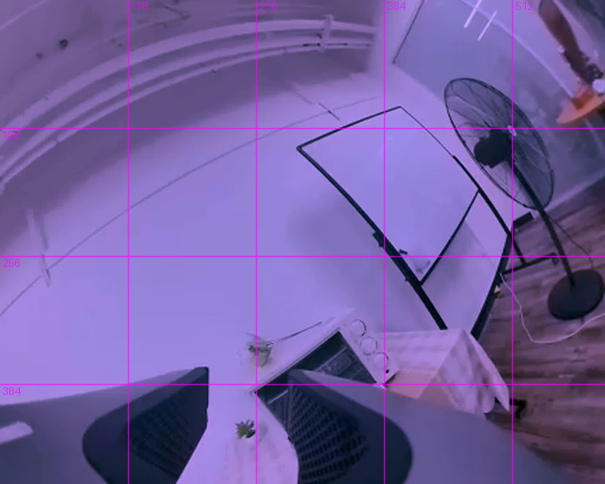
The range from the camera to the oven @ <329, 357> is fifty-eight centimetres.
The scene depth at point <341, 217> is one hundred thirty-two centimetres.
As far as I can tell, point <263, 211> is one hundred nineteen centimetres from the camera.
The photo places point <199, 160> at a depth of one hundred twenty-four centimetres.
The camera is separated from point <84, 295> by seventy-two centimetres.
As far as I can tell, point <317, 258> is one hundred seventeen centimetres from the camera.
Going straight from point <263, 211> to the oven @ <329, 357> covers eighty-six centimetres.
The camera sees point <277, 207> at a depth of one hundred twenty-three centimetres.
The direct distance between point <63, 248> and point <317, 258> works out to one hundred fifty-four centimetres.
